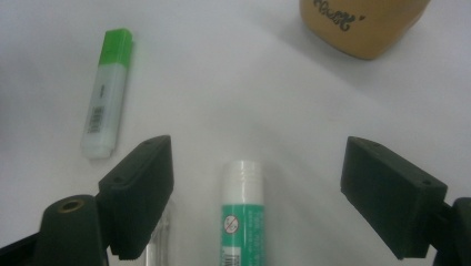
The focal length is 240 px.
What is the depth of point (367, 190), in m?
0.084
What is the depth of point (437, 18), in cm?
18.4
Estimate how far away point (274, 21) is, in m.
0.211
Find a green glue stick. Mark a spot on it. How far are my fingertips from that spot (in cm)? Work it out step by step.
Where the fingertips would meet: pixel (254, 147), depth: about 11.2 cm
Green glue stick: pixel (242, 235), depth: about 12.7 cm
Ahead = object depth - fingertip depth = 12.7 - 11.2 = 1.5 cm
Right of the fingertips: about -0.5 cm
Down from the fingertips: about 4.8 cm
Distance = sqrt(ahead^2 + right^2 + down^2) = sqrt(1.5^2 + (-0.5)^2 + 4.8^2) = 5.1 cm
